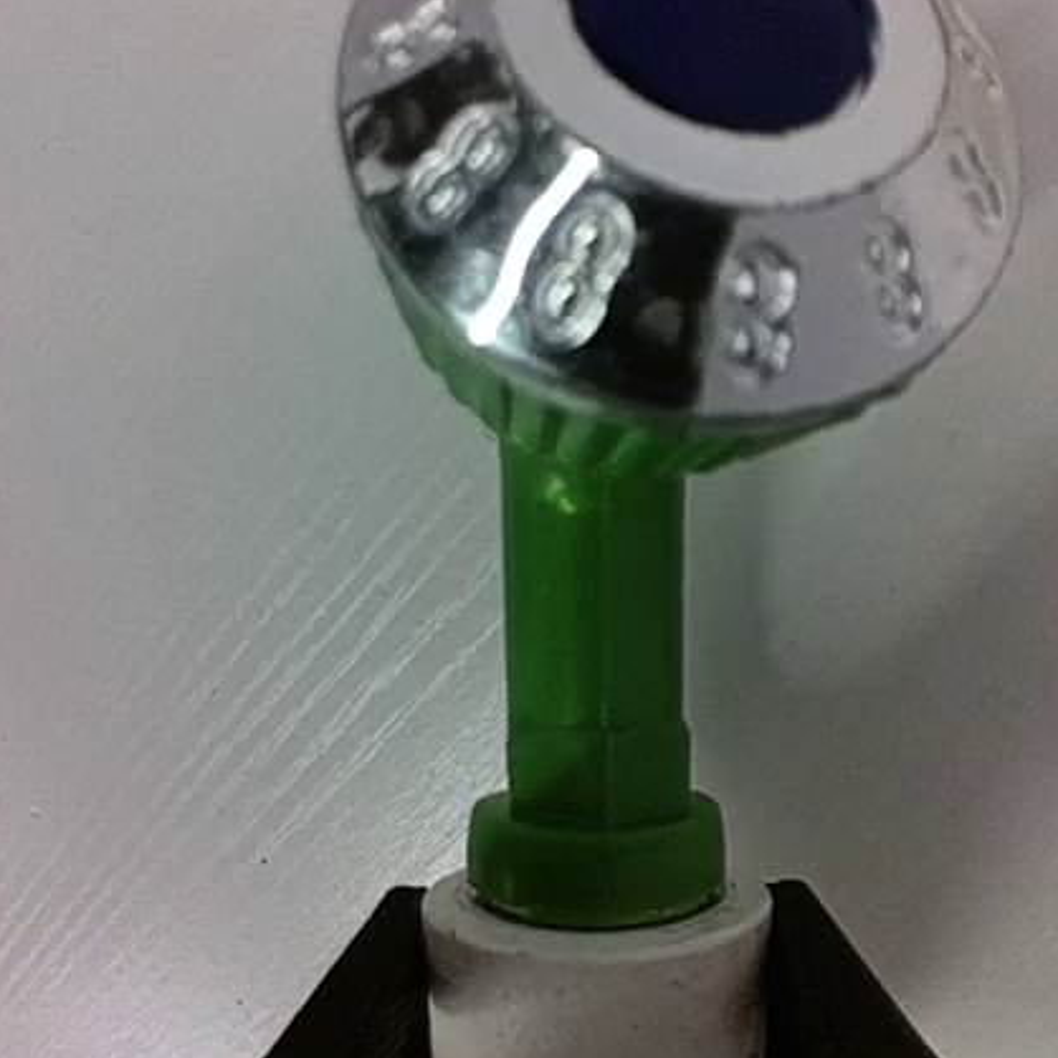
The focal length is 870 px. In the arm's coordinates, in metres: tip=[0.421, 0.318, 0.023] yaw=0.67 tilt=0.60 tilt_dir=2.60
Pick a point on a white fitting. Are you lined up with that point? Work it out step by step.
White fitting: pixel (593, 985)
Going straight down, the gripper lands at: (618, 916)
Offset right in the picture ≈ 0.002 m
Offset up in the picture ≈ 0.003 m
Picture right, in the arm's axes = (cos(yaw), sin(yaw)) = (cos(0.67), sin(0.67)) = (0.784, 0.621)
Picture up, in the arm's axes = (-sin(yaw), cos(yaw)) = (-0.621, 0.784)
Move = offset right * picture right + offset up * picture up = 0.002 * (0.784, 0.621) + 0.003 * (-0.621, 0.784) = (0.000, 0.004) m
Target = tip + move = (0.421, 0.318) + (0.000, 0.004) = (0.421, 0.322) m
Length of the move = sqrt(0.000^2 + 0.004^2) = 0.004 m
Lined up (within 0.02 m)? 0.004 < 0.02, so yes
